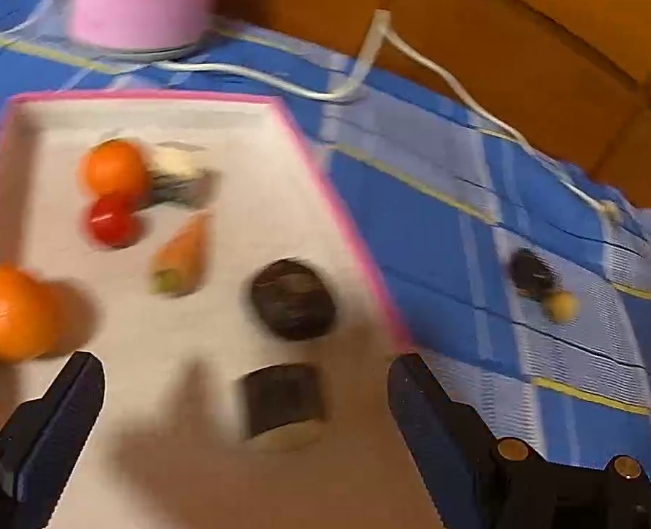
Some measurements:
Checking pixel (269, 326) against pixel (34, 522), the one with less depth is pixel (34, 522).
Depth-wise, of pixel (248, 468) and pixel (350, 156), the nearer is pixel (248, 468).
From the viewpoint of this photo, pixel (302, 62) is 16.9 inches away.
Comparing how far pixel (404, 34) and pixel (247, 501) are from the camera, the nearer is pixel (247, 501).
Taking depth into account, pixel (269, 326) and pixel (350, 156) are 7.5 inches apart.
